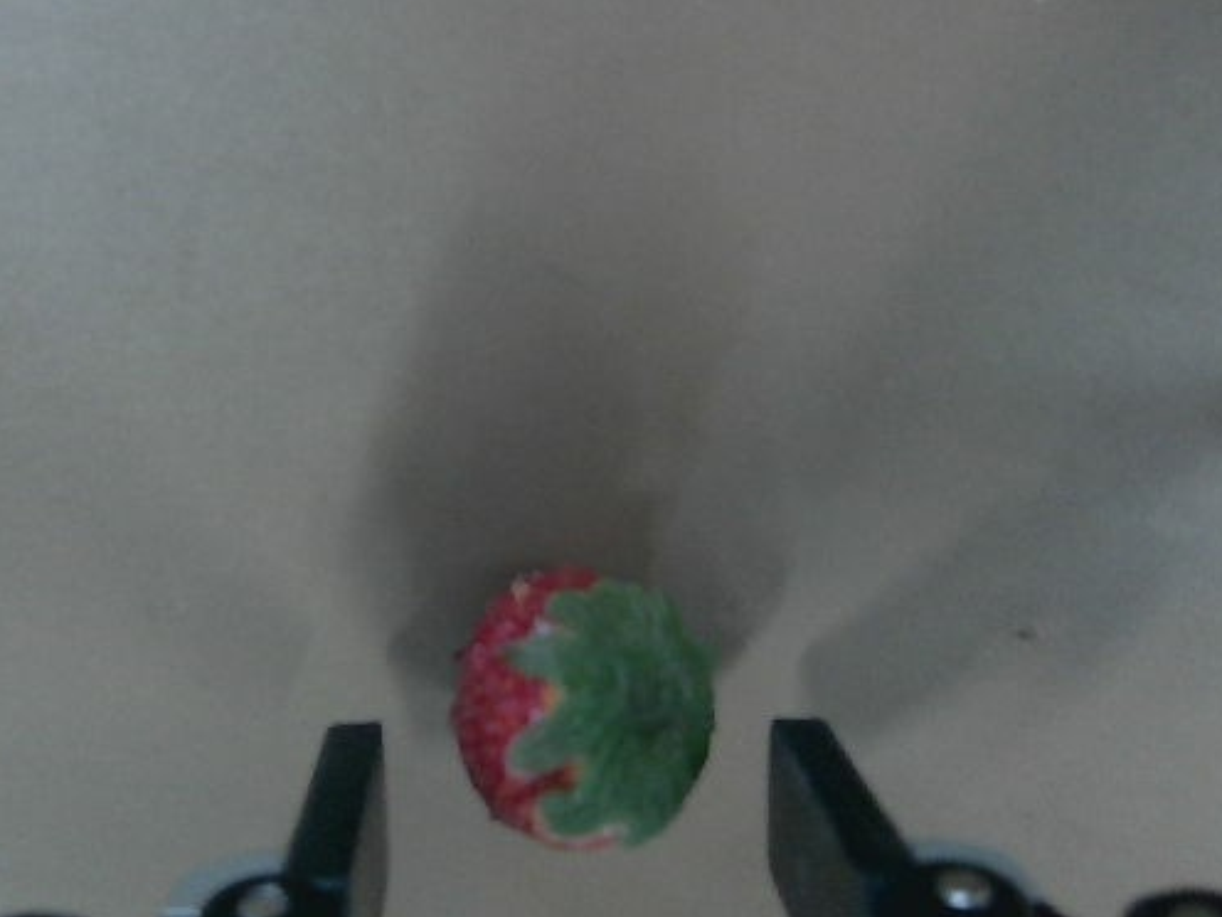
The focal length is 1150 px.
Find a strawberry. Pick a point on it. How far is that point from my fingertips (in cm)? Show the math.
Where the fingertips would meet: pixel (576, 785), depth ≈ 16.0 cm
Strawberry: pixel (587, 703), depth ≈ 12.5 cm
Ahead = object depth - fingertip depth = 12.5 - 16.0 = -3.5 cm
Right of the fingertips ≈ -0.2 cm
Down from the fingertips ≈ -2.2 cm
Straight-line distance = √(ahead² + right² + down²) = √((-3.5)² + (-0.2)² + (-2.2)²) = 4.1 cm
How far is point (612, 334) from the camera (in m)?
0.13
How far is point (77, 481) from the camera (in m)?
0.14
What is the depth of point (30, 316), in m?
0.13
